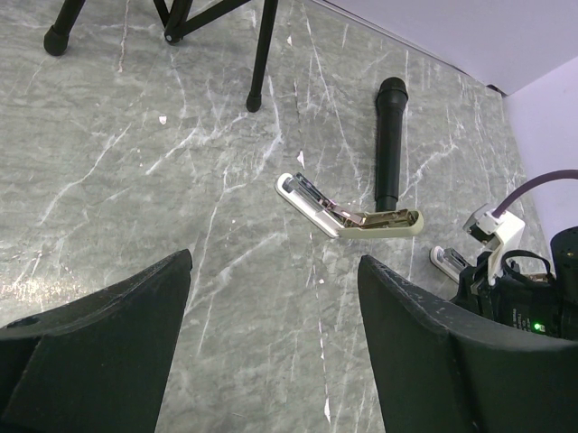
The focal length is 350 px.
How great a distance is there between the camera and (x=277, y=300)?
15.32 inches

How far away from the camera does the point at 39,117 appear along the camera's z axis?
32.4 cm

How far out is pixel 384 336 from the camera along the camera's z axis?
10.8cm

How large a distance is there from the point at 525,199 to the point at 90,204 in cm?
80.9

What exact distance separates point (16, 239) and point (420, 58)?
72.4 cm

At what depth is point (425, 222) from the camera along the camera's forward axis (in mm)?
557

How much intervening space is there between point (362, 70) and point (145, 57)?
35.3 centimetres

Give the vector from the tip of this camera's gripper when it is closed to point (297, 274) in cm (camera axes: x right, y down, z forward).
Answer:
(1.7, 4.7, 26.2)

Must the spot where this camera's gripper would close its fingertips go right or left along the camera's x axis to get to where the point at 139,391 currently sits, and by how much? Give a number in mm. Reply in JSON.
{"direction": "left", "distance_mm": 36}

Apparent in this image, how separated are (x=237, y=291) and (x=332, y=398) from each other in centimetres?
15.9

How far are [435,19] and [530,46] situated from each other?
9.42 inches

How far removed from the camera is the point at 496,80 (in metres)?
0.83

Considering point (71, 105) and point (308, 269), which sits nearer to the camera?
point (71, 105)

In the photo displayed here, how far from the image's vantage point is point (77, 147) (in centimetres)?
33.3

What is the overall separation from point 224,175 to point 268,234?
8.4 cm

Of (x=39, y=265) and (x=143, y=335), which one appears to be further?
(x=39, y=265)

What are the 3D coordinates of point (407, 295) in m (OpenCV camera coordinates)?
(0.033, 0.021, 0.097)

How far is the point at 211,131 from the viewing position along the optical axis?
0.41 metres

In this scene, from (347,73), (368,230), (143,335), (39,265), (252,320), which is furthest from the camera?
(347,73)

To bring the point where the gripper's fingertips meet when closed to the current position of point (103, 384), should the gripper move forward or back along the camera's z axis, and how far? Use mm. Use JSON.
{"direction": "back", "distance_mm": 69}

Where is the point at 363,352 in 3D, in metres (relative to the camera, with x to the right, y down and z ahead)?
(0.091, 0.161, 0.425)

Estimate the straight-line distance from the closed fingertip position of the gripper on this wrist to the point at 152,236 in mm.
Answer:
231

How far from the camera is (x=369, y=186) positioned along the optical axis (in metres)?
0.52

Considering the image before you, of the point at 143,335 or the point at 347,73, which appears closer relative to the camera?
the point at 143,335

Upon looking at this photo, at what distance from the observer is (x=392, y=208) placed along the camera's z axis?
493 mm

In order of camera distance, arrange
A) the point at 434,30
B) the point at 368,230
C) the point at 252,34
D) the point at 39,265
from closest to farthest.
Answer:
the point at 39,265 → the point at 368,230 → the point at 252,34 → the point at 434,30

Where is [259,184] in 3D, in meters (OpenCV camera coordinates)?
(-0.034, -0.041, 0.423)
